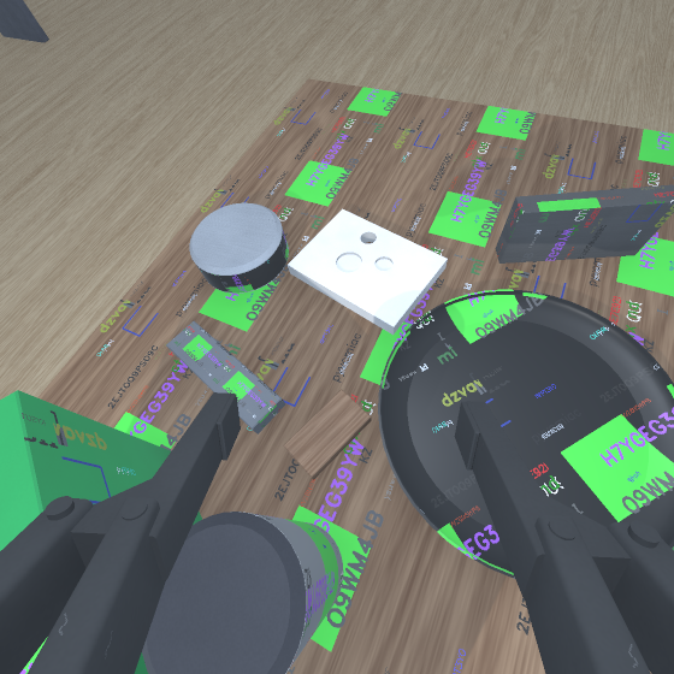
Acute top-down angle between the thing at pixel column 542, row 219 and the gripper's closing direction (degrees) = 2
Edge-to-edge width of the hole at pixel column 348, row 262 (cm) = 2.3
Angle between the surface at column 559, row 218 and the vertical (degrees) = 0
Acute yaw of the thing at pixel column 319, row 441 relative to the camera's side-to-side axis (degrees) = 44
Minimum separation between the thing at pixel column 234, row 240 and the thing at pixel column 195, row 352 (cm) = 4.0
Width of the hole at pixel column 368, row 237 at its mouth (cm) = 1.5
